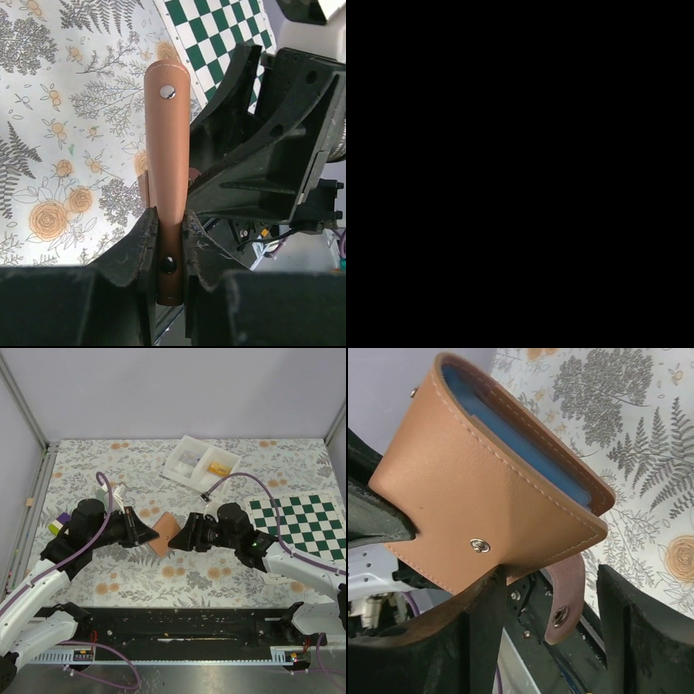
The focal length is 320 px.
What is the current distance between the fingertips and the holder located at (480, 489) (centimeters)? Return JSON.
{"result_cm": 5.8}
